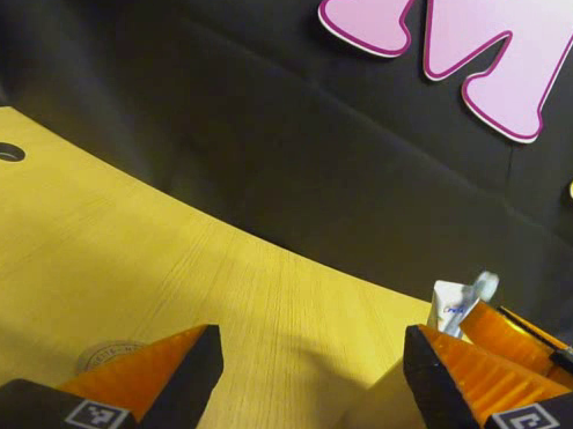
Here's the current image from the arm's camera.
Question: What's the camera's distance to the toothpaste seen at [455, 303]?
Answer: 265 millimetres

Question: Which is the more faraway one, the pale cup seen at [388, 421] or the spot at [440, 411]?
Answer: the pale cup seen at [388, 421]

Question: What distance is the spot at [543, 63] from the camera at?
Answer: 375 millimetres

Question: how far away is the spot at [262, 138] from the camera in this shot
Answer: 475 millimetres

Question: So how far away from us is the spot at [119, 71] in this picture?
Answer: 432 millimetres

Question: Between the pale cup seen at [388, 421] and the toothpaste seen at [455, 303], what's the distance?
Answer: 119 millimetres

